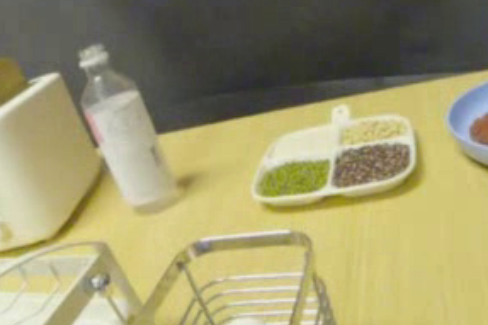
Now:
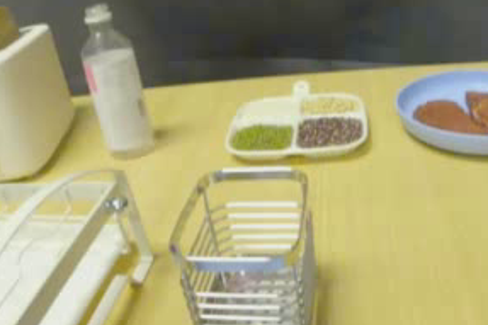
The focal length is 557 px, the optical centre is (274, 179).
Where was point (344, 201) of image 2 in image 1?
[390, 249]
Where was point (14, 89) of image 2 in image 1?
[18, 147]
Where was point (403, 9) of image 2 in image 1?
[450, 10]
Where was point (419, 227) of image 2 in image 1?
[482, 278]
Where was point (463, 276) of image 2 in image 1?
out of view
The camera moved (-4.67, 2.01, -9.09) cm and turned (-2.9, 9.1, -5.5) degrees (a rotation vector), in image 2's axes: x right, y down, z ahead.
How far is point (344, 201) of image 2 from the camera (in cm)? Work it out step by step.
Same point in image 1: (390, 249)
Lens distortion: too large to triangulate
Estimated depth: about 49.4 cm
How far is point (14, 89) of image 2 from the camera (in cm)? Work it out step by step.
Same point in image 1: (18, 147)
Lens distortion: too large to triangulate
Estimated depth: about 56.1 cm
